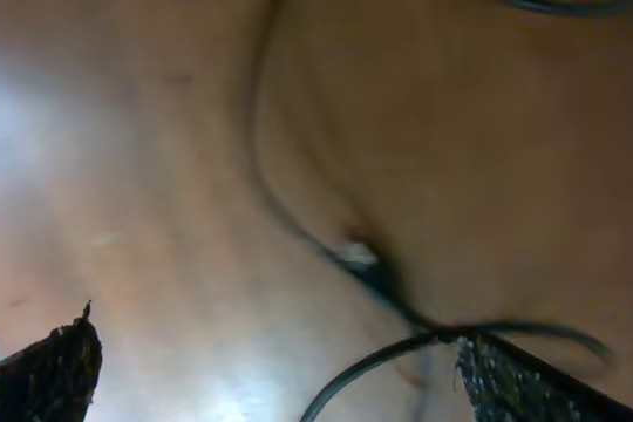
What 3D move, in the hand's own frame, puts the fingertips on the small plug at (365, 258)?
35 millimetres to the right, 23 millimetres down, 75 millimetres forward
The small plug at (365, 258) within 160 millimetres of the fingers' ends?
yes
